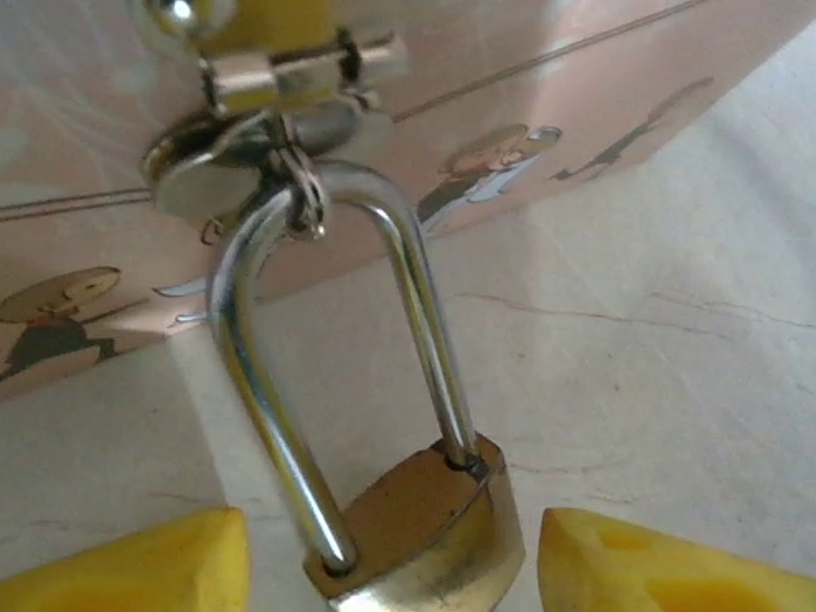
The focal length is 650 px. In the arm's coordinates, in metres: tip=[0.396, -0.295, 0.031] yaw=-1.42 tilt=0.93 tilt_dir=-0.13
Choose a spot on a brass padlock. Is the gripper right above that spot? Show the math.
Brass padlock: pixel (422, 550)
Going straight down, the gripper lands at: (393, 545)
Offset right in the picture: about -0.002 m
Offset up in the picture: about -0.002 m
Picture right, in the arm's axes = (cos(yaw), sin(yaw)) = (cos(-1.42), sin(-1.42)) = (0.150, -0.989)
Picture up, in the arm's axes = (-sin(yaw), cos(yaw)) = (0.989, 0.150)
Move = offset right * picture right + offset up * picture up = -0.002 * (0.150, -0.989) + (-0.002) * (0.989, 0.150) = (-0.002, 0.002) m
Target = tip + move = (0.396, -0.295) + (-0.002, 0.002) = (0.394, -0.293) m
Distance to move = sqrt((-0.002)^2 + 0.002^2) = 0.003 m
Lined up (within 0.02 m)? 0.003 < 0.02, so yes
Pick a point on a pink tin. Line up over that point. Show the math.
Pink tin: pixel (18, 233)
Going straight down, the gripper lands at: (393, 545)
Offset right in the picture: about -0.047 m
Offset up in the picture: about 0.020 m
Picture right, in the arm's axes = (cos(yaw), sin(yaw)) = (cos(-1.42), sin(-1.42)) = (0.150, -0.989)
Picture up, in the arm's axes = (-sin(yaw), cos(yaw)) = (0.989, 0.150)
Move = offset right * picture right + offset up * picture up = -0.047 * (0.150, -0.989) + 0.020 * (0.989, 0.150) = (0.013, 0.049) m
Target = tip + move = (0.396, -0.295) + (0.013, 0.049) = (0.409, -0.246) m
Distance to move = sqrt(0.013^2 + 0.049^2) = 0.051 m
Lined up already (within 0.02 m)? 0.051 >= 0.02, so no
